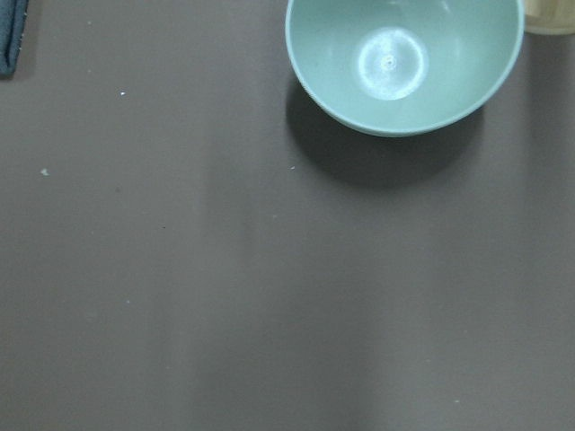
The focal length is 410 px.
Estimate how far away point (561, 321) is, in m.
0.274
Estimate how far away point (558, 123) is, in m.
0.289
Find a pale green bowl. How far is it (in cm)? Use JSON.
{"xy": [396, 67], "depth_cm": 31.0}
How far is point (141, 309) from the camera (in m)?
0.318
